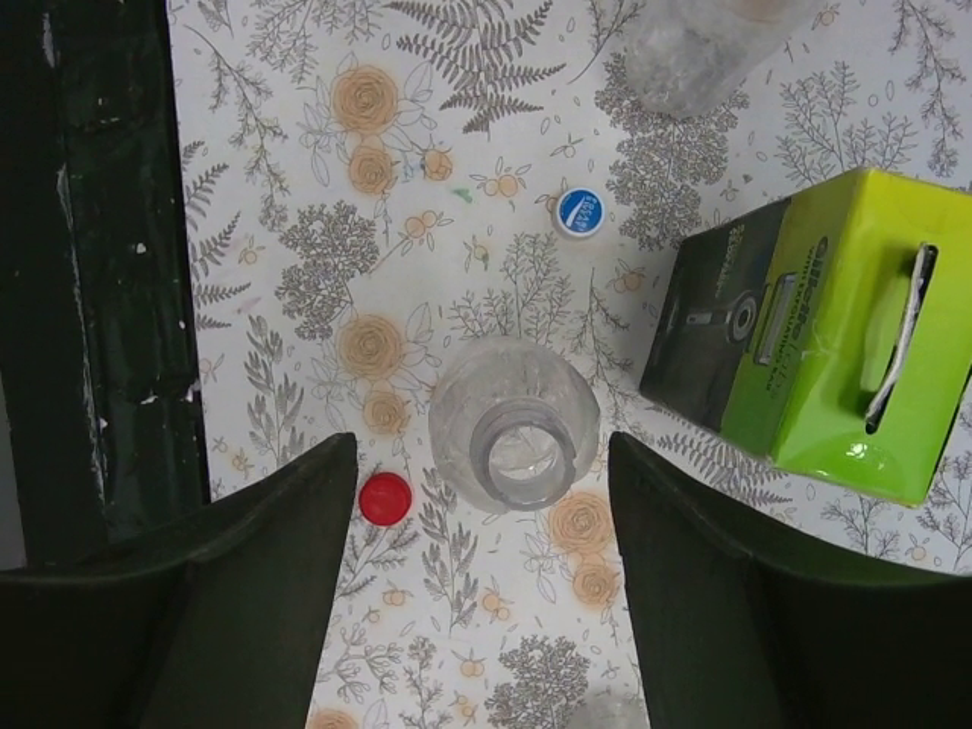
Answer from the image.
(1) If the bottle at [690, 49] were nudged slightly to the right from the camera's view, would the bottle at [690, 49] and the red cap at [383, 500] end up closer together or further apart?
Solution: further apart
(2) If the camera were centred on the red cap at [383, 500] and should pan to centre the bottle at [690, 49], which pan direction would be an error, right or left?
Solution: left
